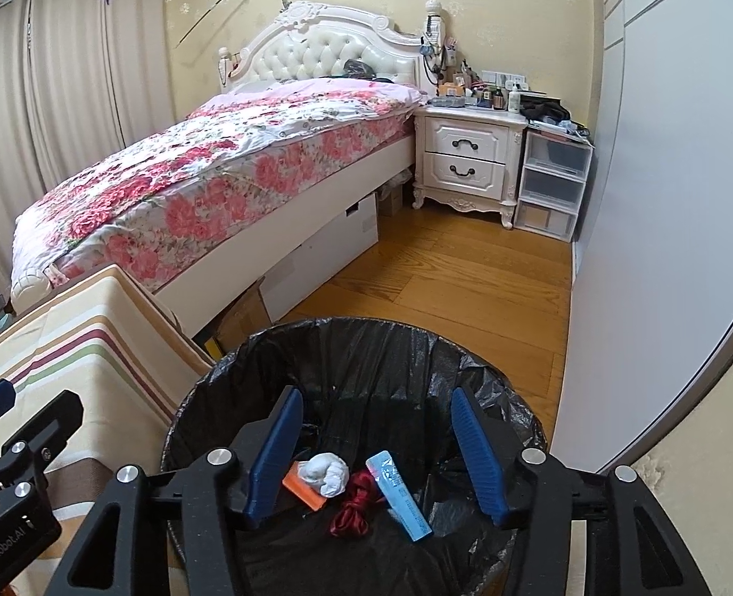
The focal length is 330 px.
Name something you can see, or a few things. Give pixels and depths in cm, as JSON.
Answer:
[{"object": "white tissue wad", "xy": [328, 472], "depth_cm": 25.1}, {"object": "nightstand", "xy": [468, 149], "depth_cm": 137.0}, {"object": "clutter", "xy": [484, 93], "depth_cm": 139.7}]

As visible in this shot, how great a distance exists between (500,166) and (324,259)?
0.91 meters

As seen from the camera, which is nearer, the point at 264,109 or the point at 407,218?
the point at 264,109

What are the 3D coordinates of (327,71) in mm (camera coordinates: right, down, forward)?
(-267, -1467, 1753)

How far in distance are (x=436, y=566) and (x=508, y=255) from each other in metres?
1.35

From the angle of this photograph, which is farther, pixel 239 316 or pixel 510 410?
pixel 239 316

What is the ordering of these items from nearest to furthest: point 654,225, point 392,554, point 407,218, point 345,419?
1. point 392,554
2. point 345,419
3. point 654,225
4. point 407,218

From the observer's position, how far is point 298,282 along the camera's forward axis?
114.1 cm

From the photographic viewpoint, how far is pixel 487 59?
1.38 m

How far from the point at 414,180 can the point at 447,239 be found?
1.325 feet

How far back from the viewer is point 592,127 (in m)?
1.25

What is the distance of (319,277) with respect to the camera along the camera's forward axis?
4.021 ft

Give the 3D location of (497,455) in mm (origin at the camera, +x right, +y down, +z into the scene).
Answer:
(33, 40, 72)

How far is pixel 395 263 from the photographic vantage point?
133.4 centimetres

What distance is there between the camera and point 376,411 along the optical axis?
0.28 metres

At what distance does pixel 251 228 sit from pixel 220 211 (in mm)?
121

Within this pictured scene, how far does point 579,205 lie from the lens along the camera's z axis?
127.6 centimetres

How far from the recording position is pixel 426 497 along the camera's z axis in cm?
24.1
